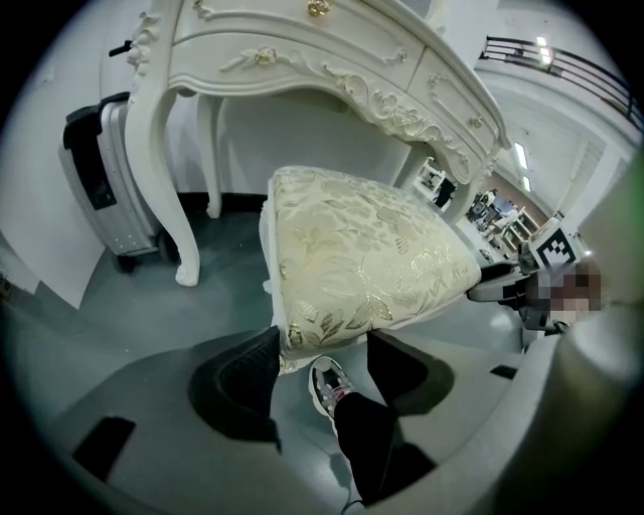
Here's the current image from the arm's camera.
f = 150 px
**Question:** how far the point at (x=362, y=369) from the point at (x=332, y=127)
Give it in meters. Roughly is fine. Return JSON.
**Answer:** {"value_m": 0.92}

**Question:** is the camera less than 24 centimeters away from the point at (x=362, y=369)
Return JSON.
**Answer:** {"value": false}

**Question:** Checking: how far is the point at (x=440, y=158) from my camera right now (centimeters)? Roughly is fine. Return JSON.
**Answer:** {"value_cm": 31}

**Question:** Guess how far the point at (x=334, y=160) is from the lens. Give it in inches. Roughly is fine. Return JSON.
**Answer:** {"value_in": 25}

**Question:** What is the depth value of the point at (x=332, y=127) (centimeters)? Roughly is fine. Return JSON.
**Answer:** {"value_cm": 52}

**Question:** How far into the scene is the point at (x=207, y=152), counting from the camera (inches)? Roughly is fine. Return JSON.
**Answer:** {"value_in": 16}

